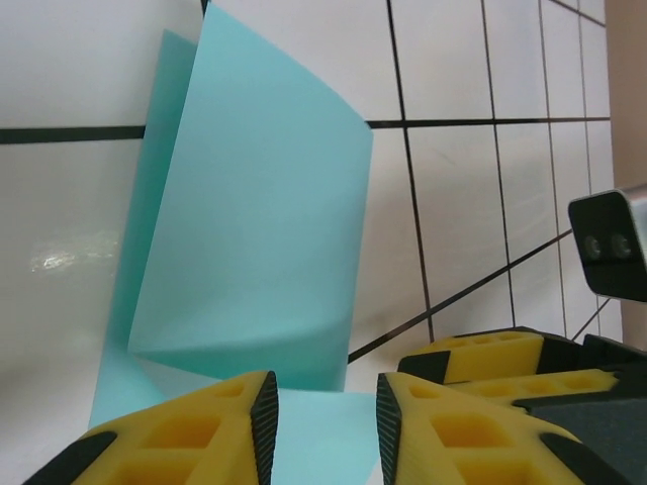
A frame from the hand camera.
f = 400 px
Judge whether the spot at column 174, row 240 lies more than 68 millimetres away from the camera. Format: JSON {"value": true}
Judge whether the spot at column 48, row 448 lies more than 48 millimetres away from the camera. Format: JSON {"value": true}
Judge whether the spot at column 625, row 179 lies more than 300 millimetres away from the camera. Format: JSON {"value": true}
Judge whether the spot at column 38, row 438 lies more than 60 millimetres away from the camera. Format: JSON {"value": true}
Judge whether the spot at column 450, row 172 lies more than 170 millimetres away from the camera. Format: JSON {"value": true}
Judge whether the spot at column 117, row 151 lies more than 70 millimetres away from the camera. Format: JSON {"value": true}
